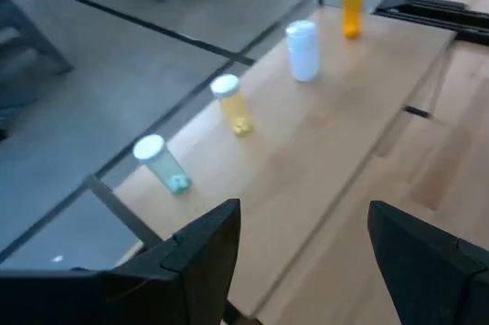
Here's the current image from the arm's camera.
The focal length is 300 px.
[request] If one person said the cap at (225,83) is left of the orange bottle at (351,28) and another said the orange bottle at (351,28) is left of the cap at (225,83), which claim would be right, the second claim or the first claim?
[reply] The first claim
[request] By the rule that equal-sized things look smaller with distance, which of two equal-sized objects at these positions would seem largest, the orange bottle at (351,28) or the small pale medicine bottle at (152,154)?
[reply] The small pale medicine bottle
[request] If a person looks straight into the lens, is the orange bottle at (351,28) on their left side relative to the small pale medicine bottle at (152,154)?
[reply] Yes
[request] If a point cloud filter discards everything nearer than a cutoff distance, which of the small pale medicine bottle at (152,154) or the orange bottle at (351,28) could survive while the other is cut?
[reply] The orange bottle
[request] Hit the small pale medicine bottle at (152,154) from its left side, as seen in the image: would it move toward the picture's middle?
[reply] Yes
